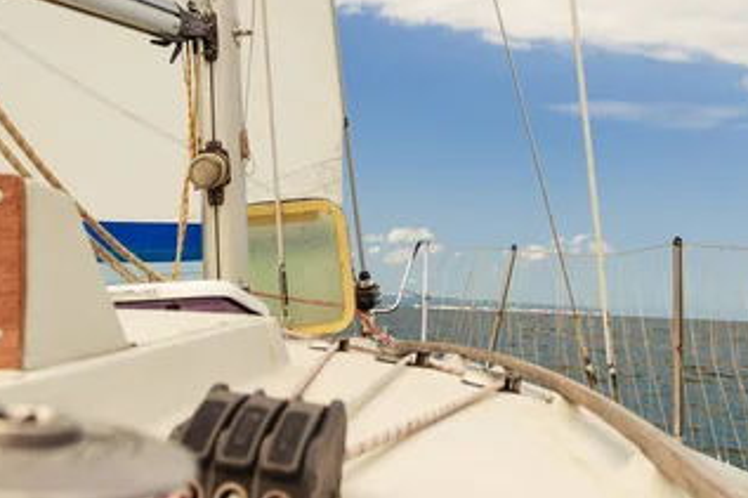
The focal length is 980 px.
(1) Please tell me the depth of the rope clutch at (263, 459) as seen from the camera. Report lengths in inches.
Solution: 23.7
